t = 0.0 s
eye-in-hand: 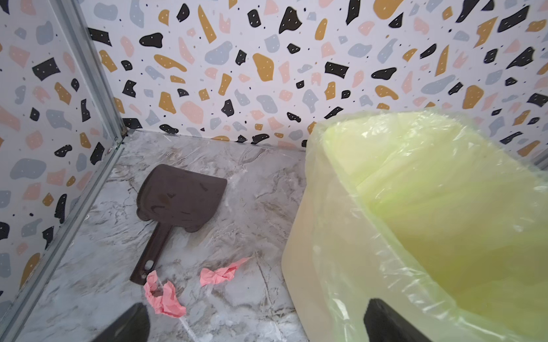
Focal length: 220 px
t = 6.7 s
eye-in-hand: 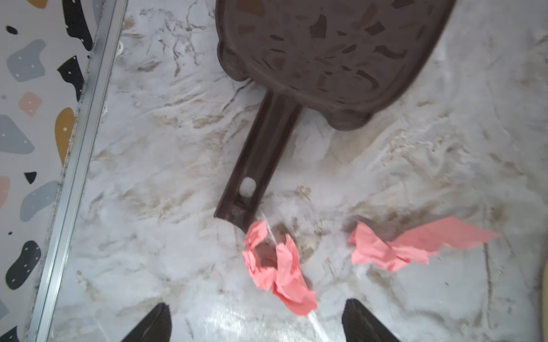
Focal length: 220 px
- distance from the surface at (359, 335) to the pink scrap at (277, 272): 3.6 inches
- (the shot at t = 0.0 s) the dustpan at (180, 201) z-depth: 17.3 inches
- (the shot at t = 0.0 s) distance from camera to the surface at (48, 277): 12.4 inches
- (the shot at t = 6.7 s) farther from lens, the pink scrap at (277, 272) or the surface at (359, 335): The pink scrap at (277, 272)
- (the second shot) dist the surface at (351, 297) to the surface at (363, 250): 1.7 inches
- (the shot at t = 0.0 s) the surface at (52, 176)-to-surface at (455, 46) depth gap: 4.6 inches
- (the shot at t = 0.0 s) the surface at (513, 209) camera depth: 9.7 inches
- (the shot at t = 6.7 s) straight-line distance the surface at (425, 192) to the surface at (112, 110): 10.6 inches
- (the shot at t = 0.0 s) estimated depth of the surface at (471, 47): 20.0 inches
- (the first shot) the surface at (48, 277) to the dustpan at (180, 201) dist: 9.1 inches
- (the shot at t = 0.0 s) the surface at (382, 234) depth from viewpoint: 6.1 inches
